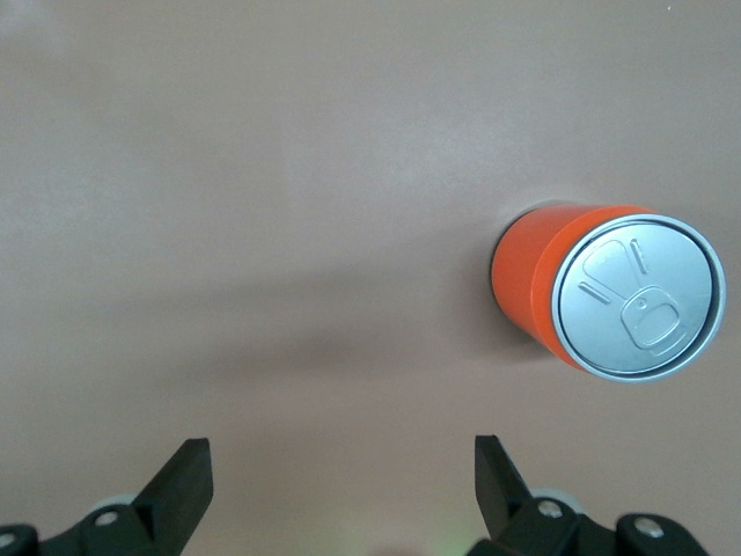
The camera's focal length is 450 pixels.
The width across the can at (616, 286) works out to 0.165 meters.
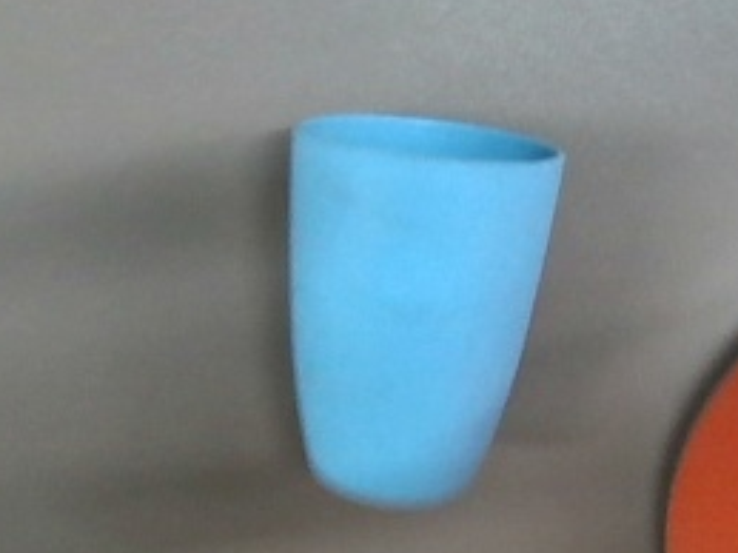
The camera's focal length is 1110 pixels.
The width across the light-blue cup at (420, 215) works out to 0.070 meters.
